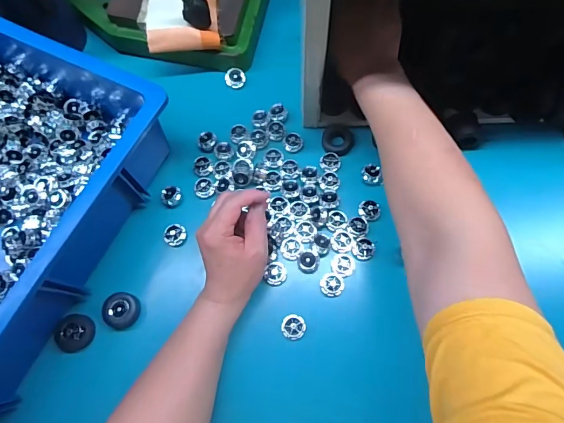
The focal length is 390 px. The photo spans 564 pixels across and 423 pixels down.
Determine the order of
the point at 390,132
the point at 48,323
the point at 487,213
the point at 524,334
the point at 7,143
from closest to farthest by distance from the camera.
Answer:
the point at 524,334, the point at 487,213, the point at 390,132, the point at 48,323, the point at 7,143

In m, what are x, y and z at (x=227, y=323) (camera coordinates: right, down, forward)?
(-0.057, 0.116, 0.401)

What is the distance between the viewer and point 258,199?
0.40 meters

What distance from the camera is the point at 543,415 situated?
8.10 inches

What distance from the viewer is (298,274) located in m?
0.45

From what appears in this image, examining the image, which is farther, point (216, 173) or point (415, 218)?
point (216, 173)

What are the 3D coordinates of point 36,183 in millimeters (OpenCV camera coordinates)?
(-287, -33, 451)

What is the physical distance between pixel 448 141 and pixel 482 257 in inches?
4.59

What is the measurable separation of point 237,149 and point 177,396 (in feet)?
0.94

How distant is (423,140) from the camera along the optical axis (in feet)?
1.16

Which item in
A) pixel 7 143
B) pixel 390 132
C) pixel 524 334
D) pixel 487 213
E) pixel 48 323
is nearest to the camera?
pixel 524 334

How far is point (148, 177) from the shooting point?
0.47m

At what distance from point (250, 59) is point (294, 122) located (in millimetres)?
114

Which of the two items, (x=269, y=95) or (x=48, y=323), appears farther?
(x=269, y=95)

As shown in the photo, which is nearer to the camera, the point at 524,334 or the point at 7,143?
the point at 524,334

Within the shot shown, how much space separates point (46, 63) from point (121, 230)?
0.24m

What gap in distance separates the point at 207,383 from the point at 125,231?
20.8 centimetres

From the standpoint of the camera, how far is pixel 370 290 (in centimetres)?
44.4

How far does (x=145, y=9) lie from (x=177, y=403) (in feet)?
1.53

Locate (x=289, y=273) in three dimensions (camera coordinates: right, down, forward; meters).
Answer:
(0.008, 0.072, 0.452)

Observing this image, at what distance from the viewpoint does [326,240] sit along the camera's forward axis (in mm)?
451

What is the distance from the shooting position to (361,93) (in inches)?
16.27

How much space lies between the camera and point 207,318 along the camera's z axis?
1.293 feet
